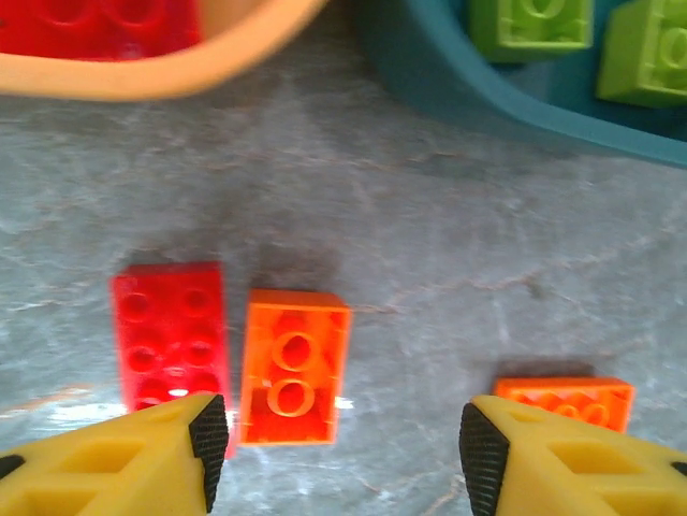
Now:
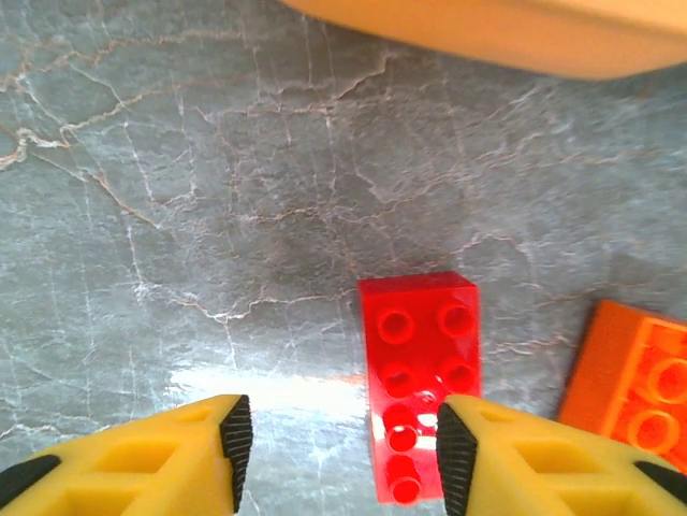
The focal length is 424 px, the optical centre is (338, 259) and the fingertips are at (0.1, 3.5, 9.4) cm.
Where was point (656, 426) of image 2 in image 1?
[295, 393]
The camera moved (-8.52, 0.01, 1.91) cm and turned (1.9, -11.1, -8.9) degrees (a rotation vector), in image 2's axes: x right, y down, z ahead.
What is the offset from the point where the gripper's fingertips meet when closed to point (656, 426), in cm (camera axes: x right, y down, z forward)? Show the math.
Match in image 1: (295, 393)
Lens distortion: small
Corrected for the turn = (295, 393) rotated by (-1.9, 11.1, 8.9) degrees = (356, 406)
Disparity in x = 356 - 656 = -300 px
Pixels from centre = 356 - 338 = 18 px
Depth = (focal length * move right - pixels from centre * move ahead) / disparity = (424 * (-8.52) - 18 * 1.91) / (-300) = (-3612.48 - 34.38) / (-300) = -3646.86 / (-300) = 12.2 cm
Right of the camera = (x - centre x) * depth / focal length = (656 - 338) * 12.2 / 424 = 9.2 cm
Down from the camera = (y - centre y) * depth / focal length = (426 - 259) * 12.2 / 424 = 4.8 cm
From the fingertips = (right, down, depth) - fingertips = (9.2, 4.8, 12.2) - (0.1, 3.5, 9.4) = (9.1, 1.3, 2.8) cm
Would the fingertips close on that exact spot? no
